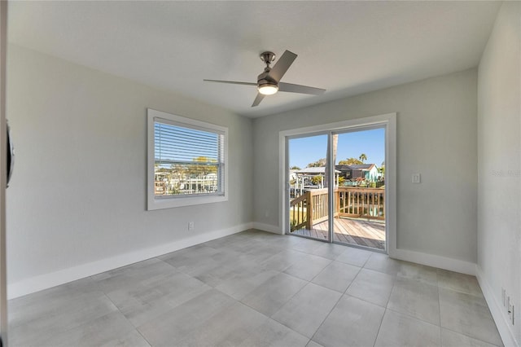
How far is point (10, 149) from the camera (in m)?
0.60
